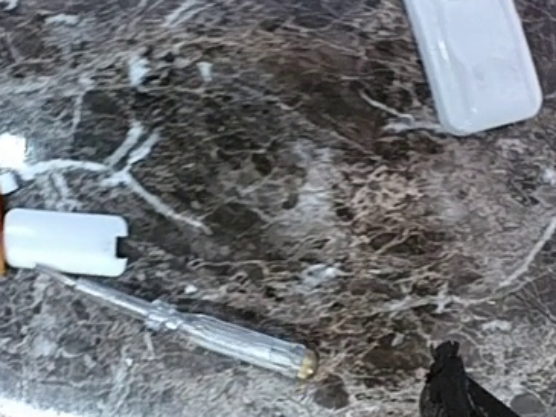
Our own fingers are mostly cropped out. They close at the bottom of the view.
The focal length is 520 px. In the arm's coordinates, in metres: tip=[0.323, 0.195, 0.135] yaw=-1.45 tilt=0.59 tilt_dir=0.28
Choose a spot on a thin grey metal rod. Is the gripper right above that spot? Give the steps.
Thin grey metal rod: at (188, 326)
Spot straight below the gripper: (236, 296)
Gap right in the picture ~ -0.021 m
Gap up in the picture ~ -0.014 m
Picture right, in the arm's axes = (cos(yaw), sin(yaw)) = (cos(-1.45), sin(-1.45)) = (0.121, -0.993)
Picture up, in the arm's axes = (-sin(yaw), cos(yaw)) = (0.993, 0.121)
Move = gap right * picture right + gap up * picture up = -0.021 * (0.121, -0.993) + (-0.014) * (0.993, 0.121) = (-0.016, 0.019) m
Goal = tip + move = (0.323, 0.195) + (-0.016, 0.019) = (0.307, 0.214) m
Distance to move = sqrt((-0.016)**2 + 0.019**2) = 0.025 m
Lined up (within 0.02 m)? 0.025 >= 0.02, so no
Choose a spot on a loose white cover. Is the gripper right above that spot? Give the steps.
Loose white cover: at (66, 244)
Spot straight below the gripper: (236, 296)
Gap right in the picture ~ -0.076 m
Gap up in the picture ~ 0.021 m
Picture right, in the arm's axes = (cos(yaw), sin(yaw)) = (cos(-1.45), sin(-1.45)) = (0.121, -0.993)
Picture up, in the arm's axes = (-sin(yaw), cos(yaw)) = (0.993, 0.121)
Move = gap right * picture right + gap up * picture up = -0.076 * (0.121, -0.993) + 0.021 * (0.993, 0.121) = (0.012, 0.078) m
Goal = tip + move = (0.323, 0.195) + (0.012, 0.078) = (0.335, 0.273) m
Distance to move = sqrt(0.012**2 + 0.078**2) = 0.079 m
Lined up (within 0.02 m)? 0.079 >= 0.02, so no
